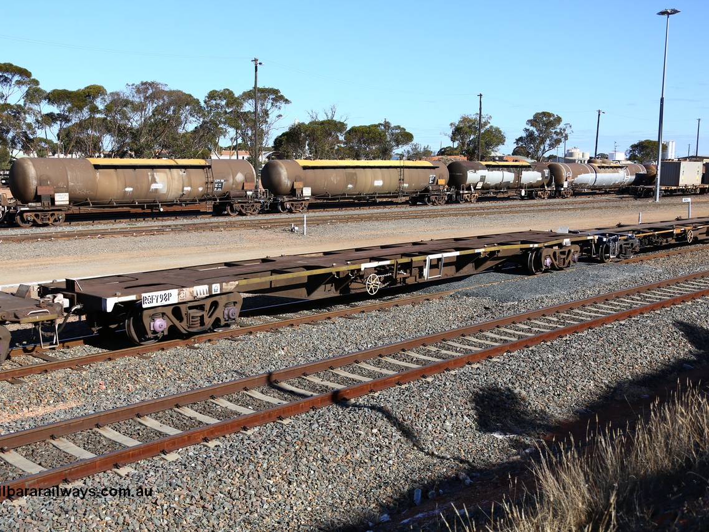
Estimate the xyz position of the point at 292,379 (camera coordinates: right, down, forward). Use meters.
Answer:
(-0.84, 1.53, 8.67)

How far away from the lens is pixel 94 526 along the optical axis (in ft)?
16.6

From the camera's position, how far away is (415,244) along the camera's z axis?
650 inches

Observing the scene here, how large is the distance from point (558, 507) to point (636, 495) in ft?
2.44

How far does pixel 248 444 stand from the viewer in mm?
6573

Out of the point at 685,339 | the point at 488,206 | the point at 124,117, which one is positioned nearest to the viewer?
the point at 685,339

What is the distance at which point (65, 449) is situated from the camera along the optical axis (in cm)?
638

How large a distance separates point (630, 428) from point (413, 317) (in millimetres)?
5221

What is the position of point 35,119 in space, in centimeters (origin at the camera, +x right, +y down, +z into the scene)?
(-3322, -1524, 6635)

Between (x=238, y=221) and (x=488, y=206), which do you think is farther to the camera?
(x=488, y=206)

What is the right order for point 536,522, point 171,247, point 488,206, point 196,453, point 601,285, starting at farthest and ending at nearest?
point 488,206
point 171,247
point 601,285
point 196,453
point 536,522

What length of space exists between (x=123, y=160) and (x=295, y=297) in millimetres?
20588

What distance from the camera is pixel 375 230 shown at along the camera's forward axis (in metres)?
26.5

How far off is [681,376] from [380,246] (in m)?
7.48

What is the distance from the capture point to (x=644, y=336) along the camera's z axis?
446 inches

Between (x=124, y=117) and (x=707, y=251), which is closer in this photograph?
(x=707, y=251)

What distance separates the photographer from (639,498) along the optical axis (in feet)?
16.6

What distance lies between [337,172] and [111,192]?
12959 millimetres

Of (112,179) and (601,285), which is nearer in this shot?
(601,285)

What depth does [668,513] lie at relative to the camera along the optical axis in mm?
4589

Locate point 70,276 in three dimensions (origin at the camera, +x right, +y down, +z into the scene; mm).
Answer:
(-7049, 249, 15836)

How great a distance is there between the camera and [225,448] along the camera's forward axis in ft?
21.2

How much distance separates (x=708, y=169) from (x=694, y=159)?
6.29 meters
